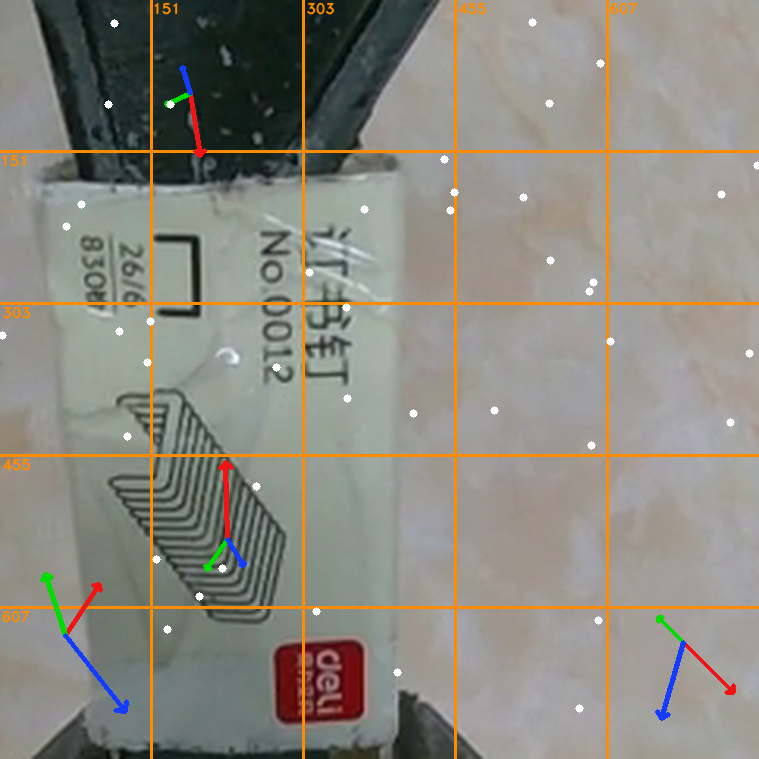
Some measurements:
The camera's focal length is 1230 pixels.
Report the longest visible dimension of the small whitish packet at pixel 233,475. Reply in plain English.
Estimated 5.3 cm.
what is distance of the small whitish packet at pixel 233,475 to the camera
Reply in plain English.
11.2 cm.
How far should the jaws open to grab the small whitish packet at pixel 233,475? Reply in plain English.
Somewhere near 3.0 cm.
